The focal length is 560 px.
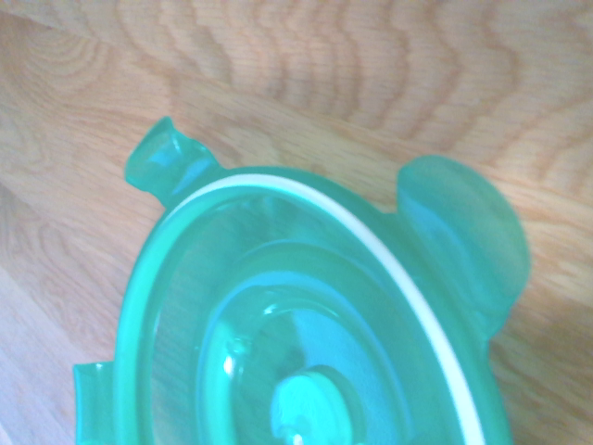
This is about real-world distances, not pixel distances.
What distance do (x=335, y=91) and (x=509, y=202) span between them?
2.52 inches

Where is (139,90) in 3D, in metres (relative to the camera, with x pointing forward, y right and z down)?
(0.246, -0.069, -0.055)

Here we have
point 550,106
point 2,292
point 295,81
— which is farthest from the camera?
point 2,292

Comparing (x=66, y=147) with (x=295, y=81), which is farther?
(x=66, y=147)

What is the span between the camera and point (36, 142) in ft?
1.03

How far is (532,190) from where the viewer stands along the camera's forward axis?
137 millimetres

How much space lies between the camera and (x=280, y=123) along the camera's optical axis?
191mm

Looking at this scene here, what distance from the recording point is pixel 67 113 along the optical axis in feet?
0.95

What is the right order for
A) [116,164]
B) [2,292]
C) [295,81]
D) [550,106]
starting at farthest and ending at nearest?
[2,292] > [116,164] > [295,81] > [550,106]

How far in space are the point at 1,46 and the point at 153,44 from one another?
0.16m

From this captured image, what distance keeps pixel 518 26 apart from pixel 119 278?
201mm

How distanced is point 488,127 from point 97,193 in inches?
7.70

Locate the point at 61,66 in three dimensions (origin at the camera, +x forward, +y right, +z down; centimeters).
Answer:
(29.1, -12.1, -7.8)

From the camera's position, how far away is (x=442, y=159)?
0.15 m

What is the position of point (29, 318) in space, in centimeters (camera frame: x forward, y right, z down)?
(33.4, -15.8, 6.0)

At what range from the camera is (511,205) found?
0.14 meters

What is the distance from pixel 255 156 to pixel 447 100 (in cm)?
7.5

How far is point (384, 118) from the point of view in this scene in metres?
0.16

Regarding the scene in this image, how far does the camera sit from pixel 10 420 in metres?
0.36

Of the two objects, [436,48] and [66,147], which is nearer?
[436,48]

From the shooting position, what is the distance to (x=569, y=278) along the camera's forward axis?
0.13 m

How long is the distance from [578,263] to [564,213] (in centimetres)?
1.2

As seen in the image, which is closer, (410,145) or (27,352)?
(410,145)
